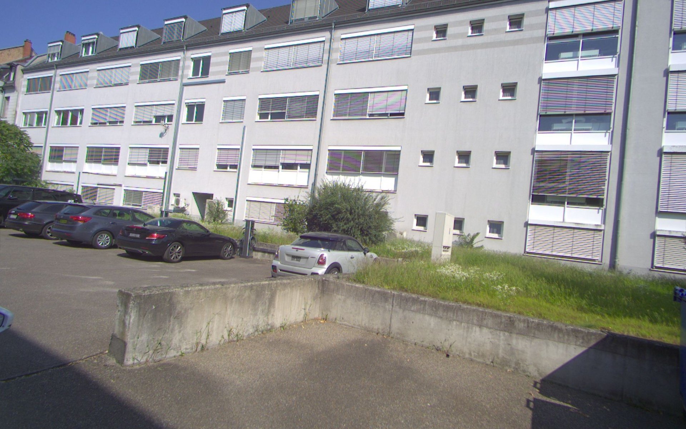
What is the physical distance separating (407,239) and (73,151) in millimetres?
29602

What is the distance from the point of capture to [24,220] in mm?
12467

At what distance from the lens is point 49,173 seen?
3042cm

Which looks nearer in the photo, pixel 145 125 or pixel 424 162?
pixel 424 162

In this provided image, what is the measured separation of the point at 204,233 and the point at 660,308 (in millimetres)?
11629

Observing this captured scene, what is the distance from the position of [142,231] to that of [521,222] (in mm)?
14591

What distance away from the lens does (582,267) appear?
38.2 feet

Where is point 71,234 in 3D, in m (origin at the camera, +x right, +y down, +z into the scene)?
(-8.71, 0.31, 11.27)

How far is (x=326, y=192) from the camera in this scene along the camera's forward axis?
13.8m

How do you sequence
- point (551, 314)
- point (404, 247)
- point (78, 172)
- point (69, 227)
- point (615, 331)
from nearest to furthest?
point (615, 331) → point (551, 314) → point (69, 227) → point (404, 247) → point (78, 172)

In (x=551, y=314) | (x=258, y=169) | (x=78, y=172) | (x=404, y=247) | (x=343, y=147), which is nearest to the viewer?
(x=551, y=314)

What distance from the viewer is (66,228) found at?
37.4ft

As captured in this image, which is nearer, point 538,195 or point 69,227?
point 69,227

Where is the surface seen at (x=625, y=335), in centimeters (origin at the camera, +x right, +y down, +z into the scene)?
(313, 119, 393)

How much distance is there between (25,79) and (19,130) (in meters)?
8.24

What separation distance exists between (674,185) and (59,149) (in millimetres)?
42650

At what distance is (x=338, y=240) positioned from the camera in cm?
875

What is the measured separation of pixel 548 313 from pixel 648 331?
1109 mm

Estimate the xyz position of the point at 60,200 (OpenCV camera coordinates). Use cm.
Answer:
(-1123, -88, 1393)

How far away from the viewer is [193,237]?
36.5ft

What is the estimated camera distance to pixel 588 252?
47.1ft

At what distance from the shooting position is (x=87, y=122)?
28683 millimetres

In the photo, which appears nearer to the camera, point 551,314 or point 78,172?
point 551,314
